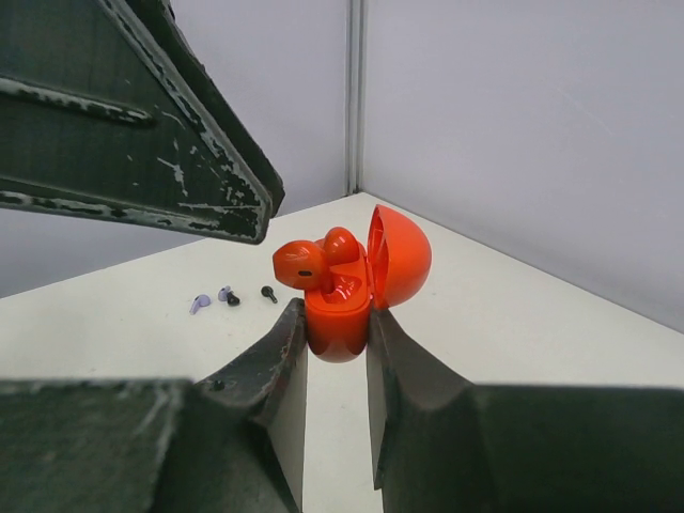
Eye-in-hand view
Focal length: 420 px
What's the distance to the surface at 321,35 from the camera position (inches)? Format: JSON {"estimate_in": 30.2}
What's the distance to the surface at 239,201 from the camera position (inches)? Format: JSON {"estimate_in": 4.1}
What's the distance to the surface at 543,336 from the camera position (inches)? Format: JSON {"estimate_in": 19.5}
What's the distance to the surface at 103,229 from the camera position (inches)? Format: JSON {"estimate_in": 26.5}
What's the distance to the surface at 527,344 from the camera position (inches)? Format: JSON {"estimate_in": 19.0}
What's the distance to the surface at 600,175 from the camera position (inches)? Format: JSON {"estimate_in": 21.6}
